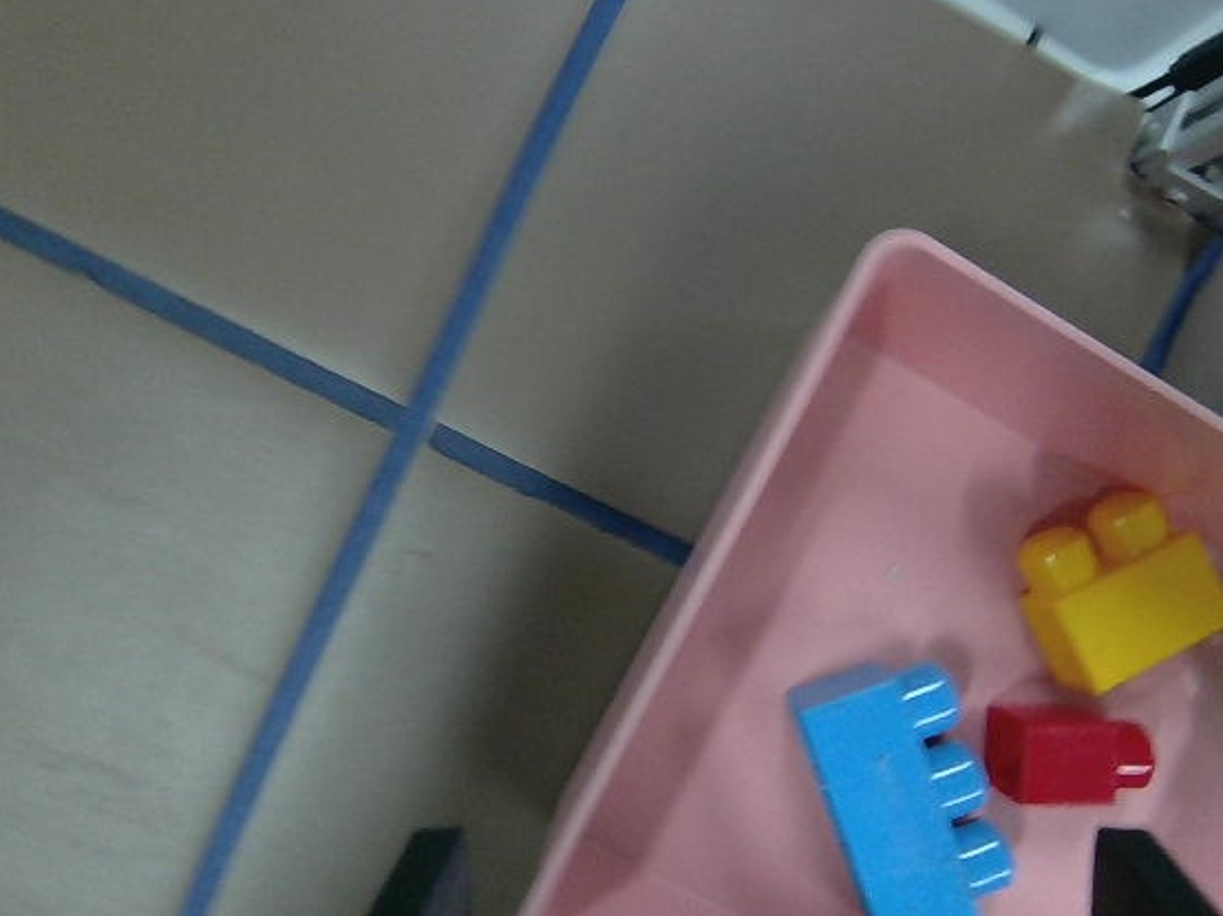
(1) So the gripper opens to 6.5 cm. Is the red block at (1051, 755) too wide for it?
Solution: No.
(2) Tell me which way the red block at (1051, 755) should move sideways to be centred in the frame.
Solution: Left.
